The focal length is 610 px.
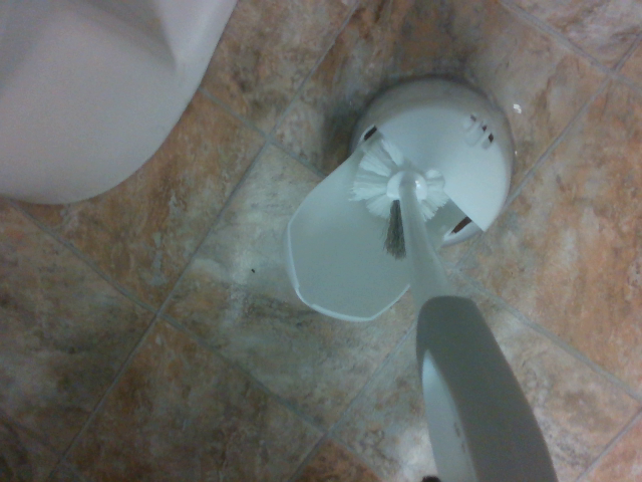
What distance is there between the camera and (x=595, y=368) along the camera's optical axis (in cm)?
50.2

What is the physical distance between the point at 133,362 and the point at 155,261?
0.101 m

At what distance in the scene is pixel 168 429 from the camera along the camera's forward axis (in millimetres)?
581

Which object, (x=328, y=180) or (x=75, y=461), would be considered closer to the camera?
(x=328, y=180)

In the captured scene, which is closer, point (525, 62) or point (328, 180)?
point (328, 180)

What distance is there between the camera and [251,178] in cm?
52.2

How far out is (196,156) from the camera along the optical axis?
1.735 ft

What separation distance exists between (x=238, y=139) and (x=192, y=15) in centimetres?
10.3

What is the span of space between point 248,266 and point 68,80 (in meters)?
0.208

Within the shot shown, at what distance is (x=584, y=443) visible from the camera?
51.5cm

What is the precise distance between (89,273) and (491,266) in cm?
35.9

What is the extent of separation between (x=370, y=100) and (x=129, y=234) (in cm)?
24.6

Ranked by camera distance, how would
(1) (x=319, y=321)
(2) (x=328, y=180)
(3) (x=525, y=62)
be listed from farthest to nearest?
(1) (x=319, y=321), (3) (x=525, y=62), (2) (x=328, y=180)

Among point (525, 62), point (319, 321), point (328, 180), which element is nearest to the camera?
point (328, 180)

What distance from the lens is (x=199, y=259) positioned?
0.545 m

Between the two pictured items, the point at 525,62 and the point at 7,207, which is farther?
the point at 7,207

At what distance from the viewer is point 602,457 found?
51.5 cm

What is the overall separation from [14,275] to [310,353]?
0.951 feet

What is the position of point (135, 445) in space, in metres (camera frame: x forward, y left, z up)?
(0.590, 0.179, -0.202)

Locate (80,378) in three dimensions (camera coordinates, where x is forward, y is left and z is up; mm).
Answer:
(587, 231, -136)

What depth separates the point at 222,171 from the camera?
526 mm

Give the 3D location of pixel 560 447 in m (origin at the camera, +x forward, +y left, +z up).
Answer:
(0.519, -0.200, -0.179)

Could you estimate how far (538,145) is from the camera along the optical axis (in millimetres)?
476
